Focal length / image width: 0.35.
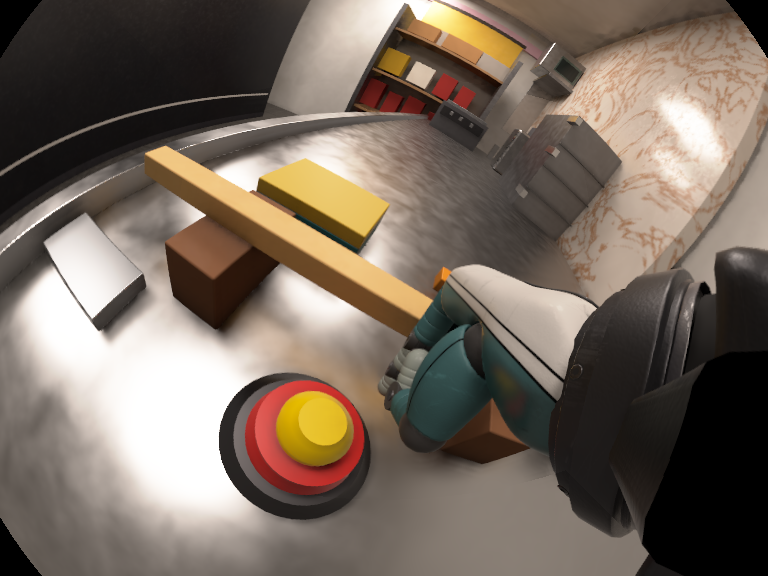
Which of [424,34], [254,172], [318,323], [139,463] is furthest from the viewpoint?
[424,34]

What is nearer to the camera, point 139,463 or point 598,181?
point 139,463

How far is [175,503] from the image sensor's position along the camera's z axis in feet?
0.334

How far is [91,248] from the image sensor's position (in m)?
0.154

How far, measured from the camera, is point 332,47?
9.661ft

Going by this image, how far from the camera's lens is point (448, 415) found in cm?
8.6

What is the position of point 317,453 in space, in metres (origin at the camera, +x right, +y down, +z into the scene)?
(-0.034, 0.084, 0.117)

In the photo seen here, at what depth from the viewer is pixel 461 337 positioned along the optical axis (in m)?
0.088

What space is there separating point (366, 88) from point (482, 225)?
3.042 meters

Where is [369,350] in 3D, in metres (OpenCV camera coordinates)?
(-0.015, 0.065, 0.276)

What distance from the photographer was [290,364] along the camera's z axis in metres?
0.225

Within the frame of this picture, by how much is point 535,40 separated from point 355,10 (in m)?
2.652

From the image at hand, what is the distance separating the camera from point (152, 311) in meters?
0.182

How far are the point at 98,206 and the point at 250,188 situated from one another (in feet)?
0.776

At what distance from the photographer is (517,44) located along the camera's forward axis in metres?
2.255

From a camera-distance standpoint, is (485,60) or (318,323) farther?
(485,60)

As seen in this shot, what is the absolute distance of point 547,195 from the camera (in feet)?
3.871

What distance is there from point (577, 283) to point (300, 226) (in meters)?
1.190

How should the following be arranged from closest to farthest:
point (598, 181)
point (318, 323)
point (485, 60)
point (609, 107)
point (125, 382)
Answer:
point (125, 382)
point (318, 323)
point (598, 181)
point (609, 107)
point (485, 60)

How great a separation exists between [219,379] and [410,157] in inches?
36.89

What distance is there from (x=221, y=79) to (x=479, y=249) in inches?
127.68

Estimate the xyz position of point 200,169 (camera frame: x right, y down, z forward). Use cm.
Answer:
(-17.1, -11.0, 19.4)

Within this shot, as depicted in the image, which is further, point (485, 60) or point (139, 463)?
point (485, 60)
